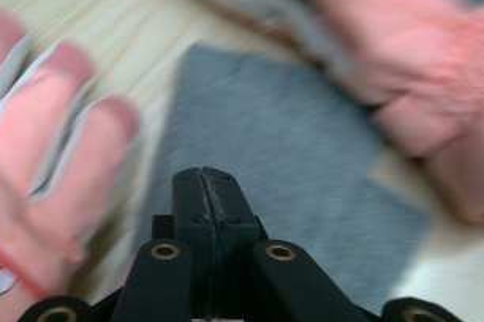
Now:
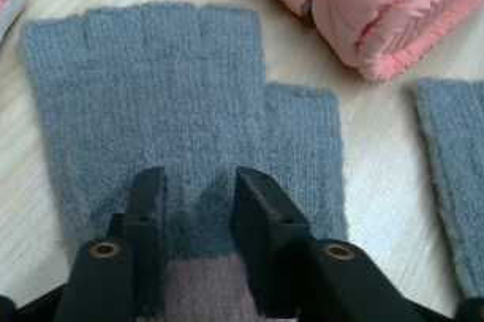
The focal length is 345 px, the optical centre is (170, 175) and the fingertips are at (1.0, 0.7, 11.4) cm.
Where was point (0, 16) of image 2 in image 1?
[123, 160]
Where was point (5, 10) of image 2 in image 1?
[126, 153]
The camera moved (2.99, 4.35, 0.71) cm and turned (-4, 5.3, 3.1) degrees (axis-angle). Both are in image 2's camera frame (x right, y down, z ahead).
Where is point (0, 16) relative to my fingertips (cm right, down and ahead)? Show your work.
Same point in image 1: (123, 160)
Lens distortion: small
With the camera's turn undone = (123, 160) rotated by (4, -5.3, -3.1) degrees = (88, 139)
Parallax in y = 139 − 16 = 123 px
Pixels from centre = 139 − 175 = -36 px
Depth = (focal length × move down − pixels from centre × move ahead) / parallax = (345 × 4.35 − (-36) × 0.71) / 123 = (1500.75 − (-25.56)) / 123 = 1526.31 / 123 = 12.4 cm
Right of the camera = (x − centre x) × depth / focal length = (0 − 170) × 12.4 / 345 = -6.1 cm
Down from the camera = (y − centre y) × depth / focal length = (16 − 175) × 12.4 / 345 = -5.7 cm
Offset = (right, down, depth) − fingertips = (-6.1, -5.7, 12.4) − (1.0, 0.7, 11.4) = (-7.1, -6.4, 1.0) cm
Would the fingertips close on that exact spot? no
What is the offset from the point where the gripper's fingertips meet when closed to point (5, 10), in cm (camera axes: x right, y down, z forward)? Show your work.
Same point in image 1: (126, 153)
Lens distortion: small
With the camera's turn undone = (126, 153) rotated by (4, -5.3, -3.1) degrees = (91, 131)
Parallax in y = 131 − 10 = 121 px
Pixels from centre = 131 − 175 = -44 px
Depth = (focal length × move down − pixels from centre × move ahead) / parallax = (345 × 4.35 − (-44) × 0.71) / 121 = (1500.75 − (-31.24)) / 121 = 1531.99 / 121 = 12.7 cm
Right of the camera = (x − centre x) × depth / focal length = (5 − 170) × 12.7 / 345 = -6.1 cm
Down from the camera = (y − centre y) × depth / focal length = (10 − 175) × 12.7 / 345 = -6.1 cm
Offset = (right, down, depth) − fingertips = (-6.1, -6.1, 12.7) − (1.0, 0.7, 11.4) = (-7.1, -6.8, 1.3) cm
Would the fingertips close on that exact spot? no
